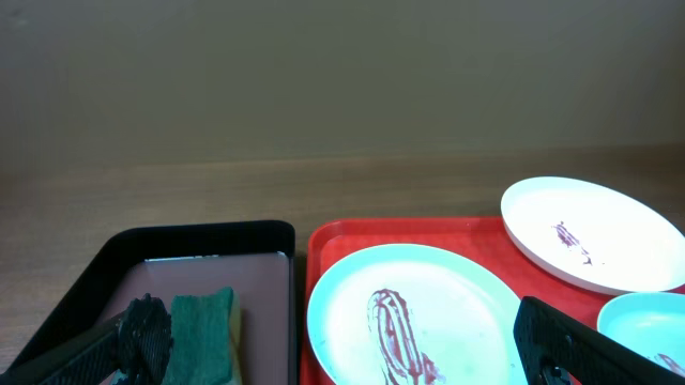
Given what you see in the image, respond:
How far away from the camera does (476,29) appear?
21.26 inches

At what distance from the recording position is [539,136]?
0.65 metres

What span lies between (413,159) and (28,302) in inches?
21.25

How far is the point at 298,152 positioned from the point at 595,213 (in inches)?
17.47

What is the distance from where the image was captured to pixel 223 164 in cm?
59.5

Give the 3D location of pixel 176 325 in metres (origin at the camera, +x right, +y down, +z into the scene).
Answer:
(-0.128, 0.101, 0.263)

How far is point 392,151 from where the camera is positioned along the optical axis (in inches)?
24.86

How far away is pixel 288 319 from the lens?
1.003 ft

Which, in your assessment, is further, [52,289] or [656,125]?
[656,125]

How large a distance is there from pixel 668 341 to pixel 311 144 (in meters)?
0.50

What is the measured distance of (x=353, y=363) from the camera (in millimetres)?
266

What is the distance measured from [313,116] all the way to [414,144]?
19.1cm

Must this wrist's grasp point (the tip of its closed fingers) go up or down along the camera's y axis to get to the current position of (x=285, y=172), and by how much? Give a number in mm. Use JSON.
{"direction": "up", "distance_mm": 68}

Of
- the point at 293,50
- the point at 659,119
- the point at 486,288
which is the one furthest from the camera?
the point at 659,119

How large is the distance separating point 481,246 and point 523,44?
36.9 centimetres

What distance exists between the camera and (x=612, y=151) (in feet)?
2.17

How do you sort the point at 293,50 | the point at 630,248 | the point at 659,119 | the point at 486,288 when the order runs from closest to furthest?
1. the point at 486,288
2. the point at 630,248
3. the point at 293,50
4. the point at 659,119

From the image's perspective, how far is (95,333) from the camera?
0.07 metres

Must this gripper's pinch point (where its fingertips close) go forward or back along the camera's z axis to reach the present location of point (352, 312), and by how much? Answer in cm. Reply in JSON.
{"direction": "forward", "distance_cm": 21.2}

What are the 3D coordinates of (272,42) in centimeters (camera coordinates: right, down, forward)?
(-10.7, -22.7, 51.8)

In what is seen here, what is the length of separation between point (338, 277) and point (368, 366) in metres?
0.09

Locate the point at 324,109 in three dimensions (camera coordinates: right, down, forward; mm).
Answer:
(-32, -140, 579)

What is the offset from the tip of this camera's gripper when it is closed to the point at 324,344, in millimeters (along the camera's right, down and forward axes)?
(-14, 87, 181)

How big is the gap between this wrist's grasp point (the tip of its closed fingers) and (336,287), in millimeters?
237

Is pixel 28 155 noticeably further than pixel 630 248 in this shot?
Yes

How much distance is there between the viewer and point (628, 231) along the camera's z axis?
39.7 centimetres

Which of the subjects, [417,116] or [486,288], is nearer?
[486,288]
